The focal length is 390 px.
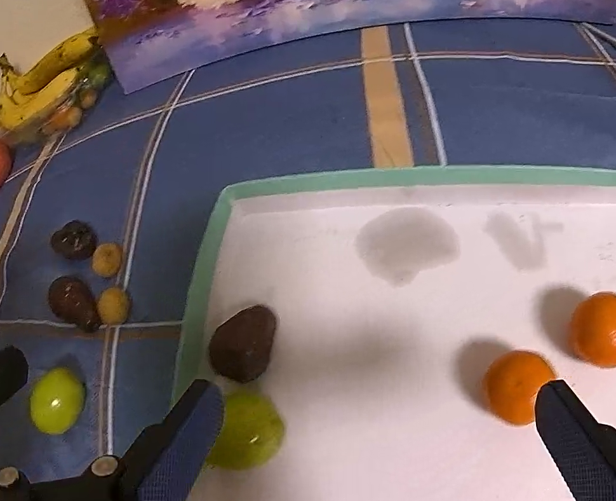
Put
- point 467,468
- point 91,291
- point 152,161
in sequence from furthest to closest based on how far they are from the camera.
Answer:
point 152,161, point 91,291, point 467,468

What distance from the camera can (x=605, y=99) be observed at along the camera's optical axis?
0.771 ft

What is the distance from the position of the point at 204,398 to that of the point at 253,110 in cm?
27.3

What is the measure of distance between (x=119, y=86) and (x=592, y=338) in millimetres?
555

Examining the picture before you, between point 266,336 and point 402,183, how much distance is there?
0.116 meters

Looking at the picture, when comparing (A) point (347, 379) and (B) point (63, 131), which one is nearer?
(A) point (347, 379)

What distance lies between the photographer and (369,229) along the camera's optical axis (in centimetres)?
23.1

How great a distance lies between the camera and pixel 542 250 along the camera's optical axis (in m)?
0.195

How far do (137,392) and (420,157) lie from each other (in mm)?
241

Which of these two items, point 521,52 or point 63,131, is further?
point 63,131

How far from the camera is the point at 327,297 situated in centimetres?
21.8

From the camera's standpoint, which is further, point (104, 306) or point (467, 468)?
point (104, 306)

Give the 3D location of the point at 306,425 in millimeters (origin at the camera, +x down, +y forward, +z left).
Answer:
(89, 187, 3)

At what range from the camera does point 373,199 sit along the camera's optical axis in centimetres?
23.4

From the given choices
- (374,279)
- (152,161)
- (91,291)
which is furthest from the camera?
(152,161)

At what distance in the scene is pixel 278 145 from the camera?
285 millimetres

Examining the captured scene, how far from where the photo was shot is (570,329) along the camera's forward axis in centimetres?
16.9

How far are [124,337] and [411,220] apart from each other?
0.683 feet

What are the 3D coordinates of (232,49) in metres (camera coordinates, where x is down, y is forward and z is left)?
(-0.216, 0.379, 0.090)

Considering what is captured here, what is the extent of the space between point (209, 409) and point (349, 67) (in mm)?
302

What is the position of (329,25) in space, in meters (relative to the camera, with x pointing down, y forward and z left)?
(-0.230, 0.352, -0.013)

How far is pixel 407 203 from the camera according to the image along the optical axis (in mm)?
231

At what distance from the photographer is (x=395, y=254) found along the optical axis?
0.719ft
